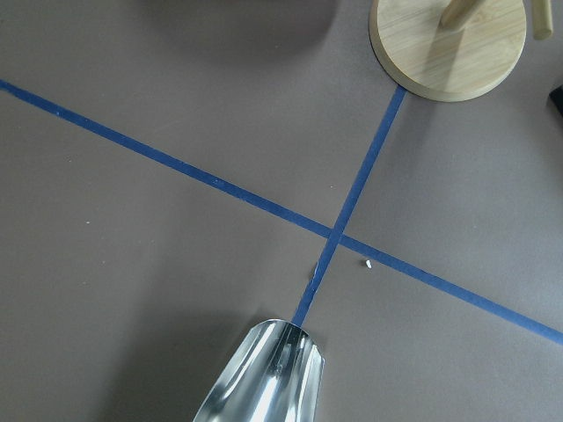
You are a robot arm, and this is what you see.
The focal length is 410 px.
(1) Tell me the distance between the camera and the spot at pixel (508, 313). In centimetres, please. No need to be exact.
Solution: 37 cm
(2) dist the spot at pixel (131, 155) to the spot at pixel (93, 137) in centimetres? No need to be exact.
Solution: 4 cm
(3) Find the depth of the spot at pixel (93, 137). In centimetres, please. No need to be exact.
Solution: 38 cm
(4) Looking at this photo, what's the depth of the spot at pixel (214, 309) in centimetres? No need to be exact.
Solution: 37 cm
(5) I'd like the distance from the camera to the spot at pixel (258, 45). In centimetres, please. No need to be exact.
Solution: 39 cm
